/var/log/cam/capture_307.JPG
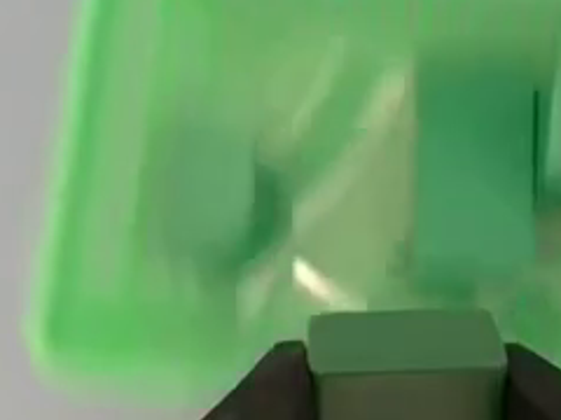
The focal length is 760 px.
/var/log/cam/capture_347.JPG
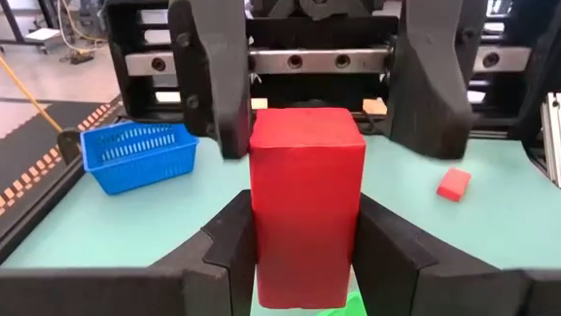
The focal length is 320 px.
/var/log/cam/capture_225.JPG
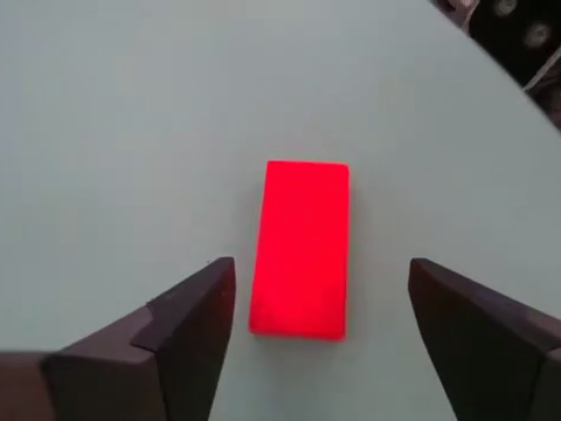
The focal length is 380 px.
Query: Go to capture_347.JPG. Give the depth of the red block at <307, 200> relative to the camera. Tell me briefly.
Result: About 8.9 centimeters.
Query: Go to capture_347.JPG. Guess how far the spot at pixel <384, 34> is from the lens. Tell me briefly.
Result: 14.4 centimeters or so.
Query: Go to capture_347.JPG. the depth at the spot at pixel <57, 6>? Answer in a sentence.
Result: I'd estimate 355.1 centimeters.
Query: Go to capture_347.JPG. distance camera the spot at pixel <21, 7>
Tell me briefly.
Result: 374.8 centimeters or so.
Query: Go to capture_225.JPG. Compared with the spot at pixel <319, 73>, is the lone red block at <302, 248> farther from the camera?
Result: no
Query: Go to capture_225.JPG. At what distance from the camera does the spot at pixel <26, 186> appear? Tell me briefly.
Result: About 16.1 centimeters.
